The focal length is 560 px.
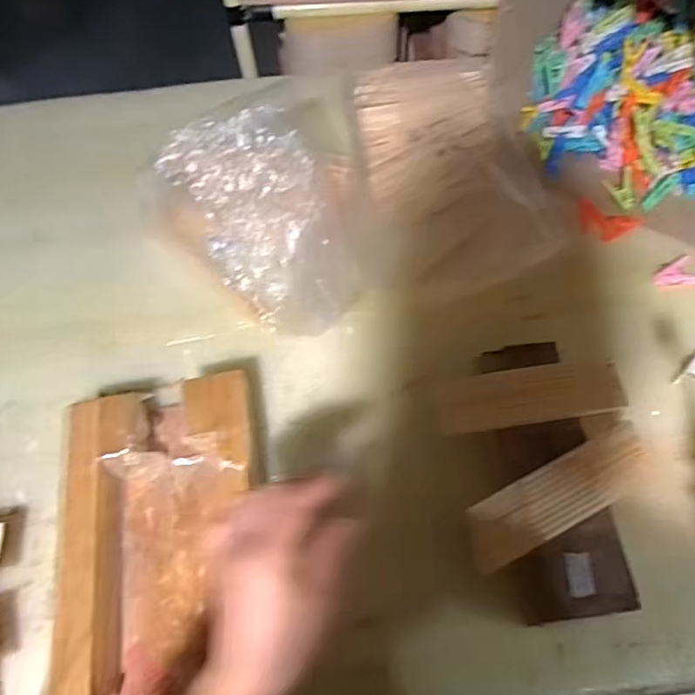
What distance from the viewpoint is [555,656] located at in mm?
470

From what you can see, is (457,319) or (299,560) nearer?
(299,560)

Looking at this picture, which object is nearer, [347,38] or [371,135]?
[371,135]

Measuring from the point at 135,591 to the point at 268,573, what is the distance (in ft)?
0.779

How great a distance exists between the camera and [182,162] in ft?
1.959

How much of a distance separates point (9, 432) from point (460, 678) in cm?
50.8

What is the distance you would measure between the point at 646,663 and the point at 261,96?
657 millimetres

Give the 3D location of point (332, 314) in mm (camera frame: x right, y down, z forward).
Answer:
(-16, -36, 621)

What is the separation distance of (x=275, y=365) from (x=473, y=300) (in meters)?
0.239

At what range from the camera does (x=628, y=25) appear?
2.417 feet

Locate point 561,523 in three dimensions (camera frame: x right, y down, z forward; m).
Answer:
(0.179, 0.147, 0.461)

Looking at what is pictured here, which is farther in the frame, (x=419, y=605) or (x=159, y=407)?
(x=159, y=407)

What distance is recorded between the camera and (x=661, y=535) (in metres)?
0.514

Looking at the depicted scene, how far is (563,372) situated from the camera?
48.8cm

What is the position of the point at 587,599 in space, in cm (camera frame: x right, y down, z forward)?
(19.3, 20.3, 44.1)

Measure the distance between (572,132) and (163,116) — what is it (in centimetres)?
66.3

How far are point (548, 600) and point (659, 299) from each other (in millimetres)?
380

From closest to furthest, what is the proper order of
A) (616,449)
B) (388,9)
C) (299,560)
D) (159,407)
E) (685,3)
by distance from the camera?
1. (299,560)
2. (616,449)
3. (159,407)
4. (685,3)
5. (388,9)

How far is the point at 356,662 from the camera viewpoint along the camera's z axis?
1.575ft

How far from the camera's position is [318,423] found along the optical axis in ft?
1.943

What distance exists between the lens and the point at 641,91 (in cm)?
71.5

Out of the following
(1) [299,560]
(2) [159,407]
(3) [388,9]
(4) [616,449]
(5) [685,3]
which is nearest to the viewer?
(1) [299,560]

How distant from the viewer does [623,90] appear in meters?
0.723
